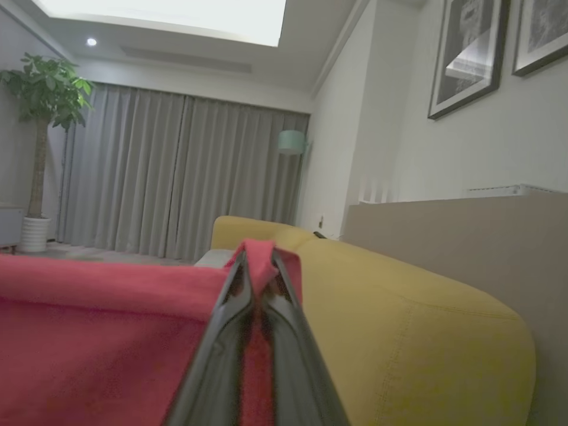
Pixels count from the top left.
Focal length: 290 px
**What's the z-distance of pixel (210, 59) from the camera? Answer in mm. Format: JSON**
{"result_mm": 3200}

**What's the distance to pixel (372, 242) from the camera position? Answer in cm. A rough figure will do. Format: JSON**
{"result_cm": 138}

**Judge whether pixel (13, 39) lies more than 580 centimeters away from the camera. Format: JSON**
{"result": false}

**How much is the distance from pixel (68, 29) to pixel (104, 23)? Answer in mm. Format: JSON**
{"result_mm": 518}

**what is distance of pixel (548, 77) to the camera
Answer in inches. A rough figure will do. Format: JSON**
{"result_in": 37}

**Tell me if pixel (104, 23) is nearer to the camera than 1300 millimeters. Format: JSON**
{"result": false}

